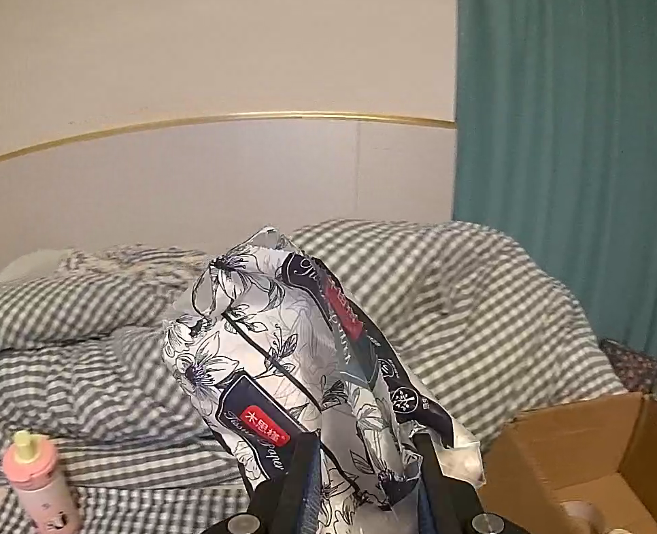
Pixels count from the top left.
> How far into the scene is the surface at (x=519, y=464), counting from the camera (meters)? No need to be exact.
About 0.37 m
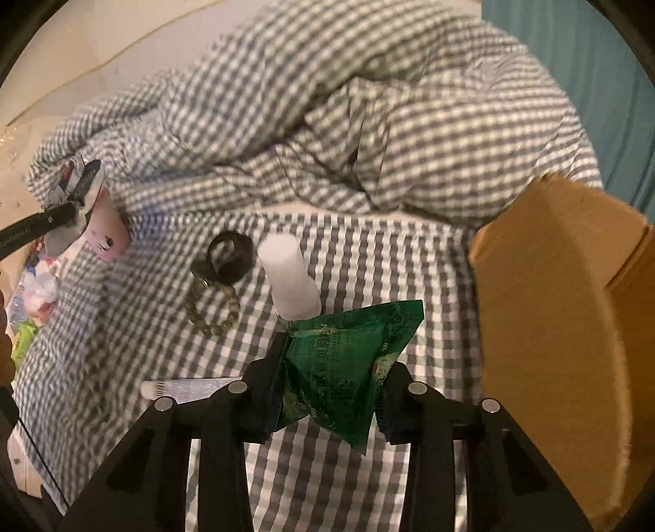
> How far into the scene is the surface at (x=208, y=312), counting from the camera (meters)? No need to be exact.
About 0.26 m
